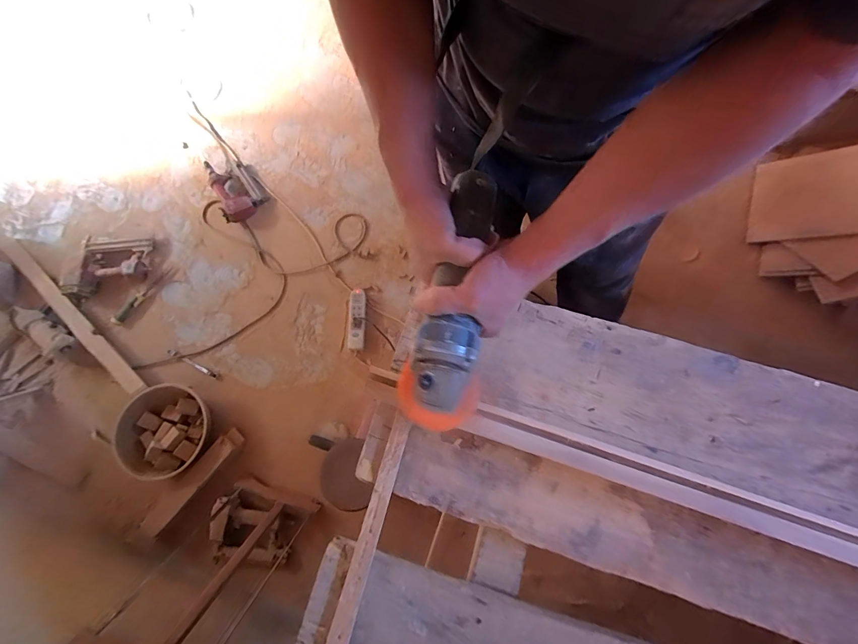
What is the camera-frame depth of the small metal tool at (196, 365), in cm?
124.8
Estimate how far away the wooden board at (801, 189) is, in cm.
121.1
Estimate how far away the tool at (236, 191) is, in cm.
137.5
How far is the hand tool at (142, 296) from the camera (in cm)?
129.7
